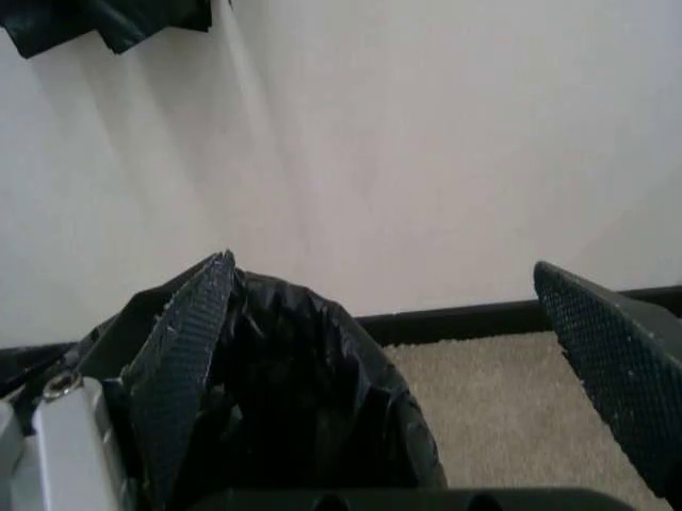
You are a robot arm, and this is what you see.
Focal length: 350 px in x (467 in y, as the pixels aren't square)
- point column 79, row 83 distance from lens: 0.386 metres.
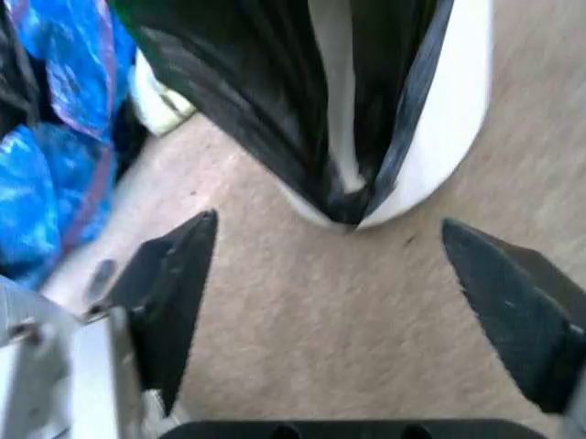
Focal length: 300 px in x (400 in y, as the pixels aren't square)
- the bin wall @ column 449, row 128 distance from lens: 0.223 metres.
